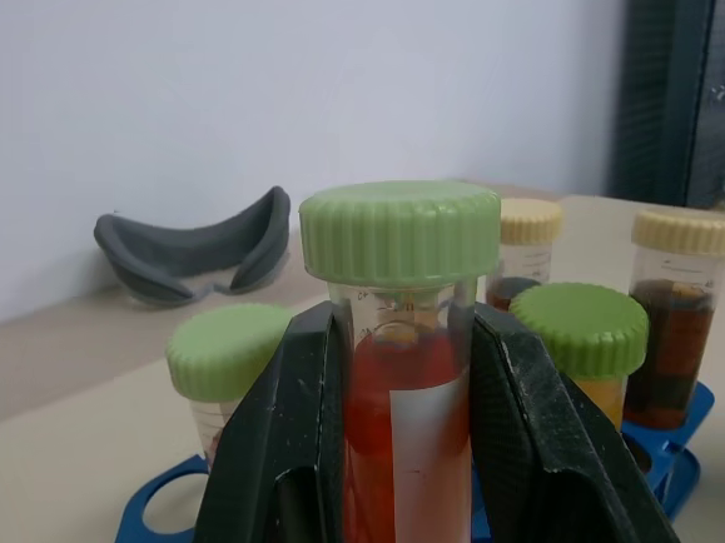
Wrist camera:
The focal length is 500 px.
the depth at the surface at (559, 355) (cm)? 12.3 cm.
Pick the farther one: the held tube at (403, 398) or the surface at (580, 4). Looks like the surface at (580, 4).
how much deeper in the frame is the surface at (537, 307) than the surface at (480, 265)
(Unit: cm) 6.1 cm.
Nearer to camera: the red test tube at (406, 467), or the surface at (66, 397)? The red test tube at (406, 467), it seems.
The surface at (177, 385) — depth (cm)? 13.2 cm from the camera.
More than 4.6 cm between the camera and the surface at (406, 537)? yes
